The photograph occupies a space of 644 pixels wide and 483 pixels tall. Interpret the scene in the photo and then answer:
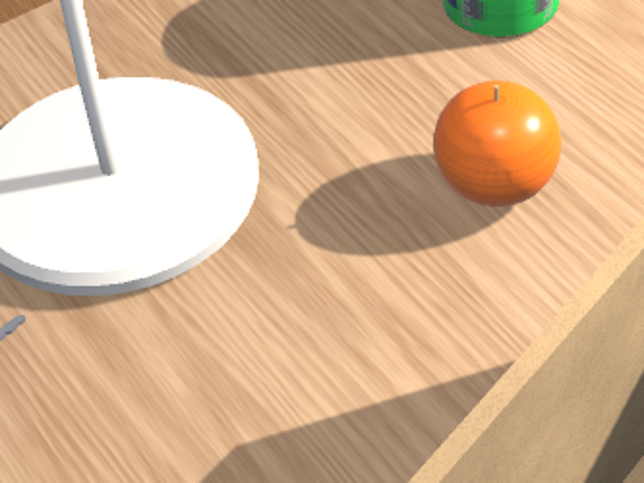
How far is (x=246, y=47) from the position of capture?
3.149 feet

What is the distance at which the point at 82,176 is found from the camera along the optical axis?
0.869m

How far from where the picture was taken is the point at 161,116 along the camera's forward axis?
89.7 centimetres

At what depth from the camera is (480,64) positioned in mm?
930

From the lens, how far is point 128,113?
0.902 m

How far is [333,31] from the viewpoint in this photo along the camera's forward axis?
963 mm

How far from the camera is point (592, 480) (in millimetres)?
681
